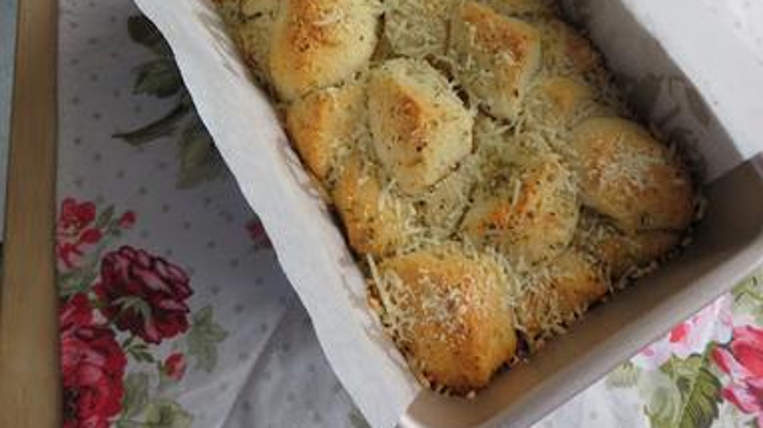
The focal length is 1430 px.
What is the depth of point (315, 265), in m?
0.495
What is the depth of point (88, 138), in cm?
56.6
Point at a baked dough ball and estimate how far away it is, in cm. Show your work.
Pixel: (451, 315)
Edge pixels: (411, 253), (489, 381)
Size in the image = sqrt((489 - 411)**2 + (381 - 253)**2) = 150 px
Actual size ~ 5.3 cm
Distance = focal length * actual size / size in the image = 1430 * 5.3 / 150 = 50.5 cm
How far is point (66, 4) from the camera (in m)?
0.587
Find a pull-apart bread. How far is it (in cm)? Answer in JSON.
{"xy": [435, 98], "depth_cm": 54.2}
